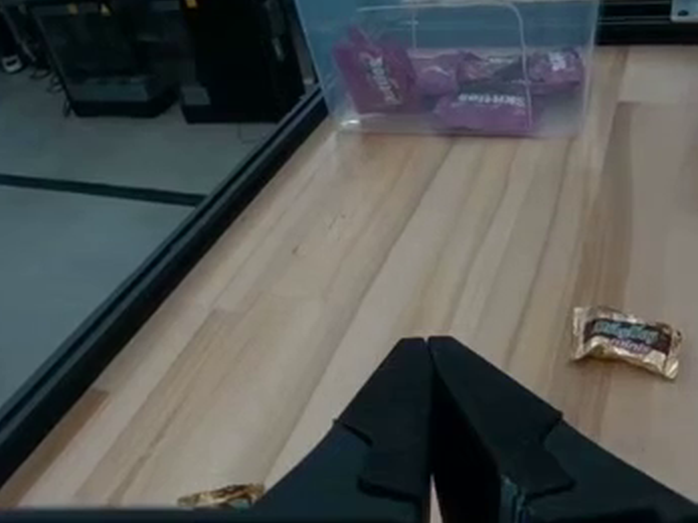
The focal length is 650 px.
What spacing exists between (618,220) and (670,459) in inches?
6.89

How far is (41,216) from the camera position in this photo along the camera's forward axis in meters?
2.352

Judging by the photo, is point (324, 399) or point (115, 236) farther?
point (115, 236)

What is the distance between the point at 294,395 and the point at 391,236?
139mm

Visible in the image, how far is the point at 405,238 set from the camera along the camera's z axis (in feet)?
1.429

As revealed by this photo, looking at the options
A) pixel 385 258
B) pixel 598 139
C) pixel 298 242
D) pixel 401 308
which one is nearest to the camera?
pixel 401 308

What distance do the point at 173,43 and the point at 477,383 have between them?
9.327 feet

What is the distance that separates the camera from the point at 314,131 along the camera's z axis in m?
0.580

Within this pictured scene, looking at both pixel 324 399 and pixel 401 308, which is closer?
pixel 324 399

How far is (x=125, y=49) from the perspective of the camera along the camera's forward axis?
2739mm

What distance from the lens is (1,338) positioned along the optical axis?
1829 millimetres

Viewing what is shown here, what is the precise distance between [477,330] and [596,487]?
302 mm

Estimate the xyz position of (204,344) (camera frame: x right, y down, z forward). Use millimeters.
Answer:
(-86, 50, 390)

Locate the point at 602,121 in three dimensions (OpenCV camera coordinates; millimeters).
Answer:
(199, -110, 507)

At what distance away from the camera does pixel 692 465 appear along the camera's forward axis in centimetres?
27.4

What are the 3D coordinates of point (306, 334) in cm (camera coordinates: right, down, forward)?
(-2.5, 4.3, 37.9)

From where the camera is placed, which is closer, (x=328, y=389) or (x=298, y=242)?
(x=328, y=389)

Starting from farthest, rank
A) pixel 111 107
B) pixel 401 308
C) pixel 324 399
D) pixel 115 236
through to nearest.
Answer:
pixel 111 107, pixel 115 236, pixel 401 308, pixel 324 399

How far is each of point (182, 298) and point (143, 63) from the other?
104.18 inches

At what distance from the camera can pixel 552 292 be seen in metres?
0.369

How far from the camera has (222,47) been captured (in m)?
2.498

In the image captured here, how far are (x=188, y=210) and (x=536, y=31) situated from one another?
1859 mm

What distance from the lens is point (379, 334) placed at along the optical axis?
0.368 meters
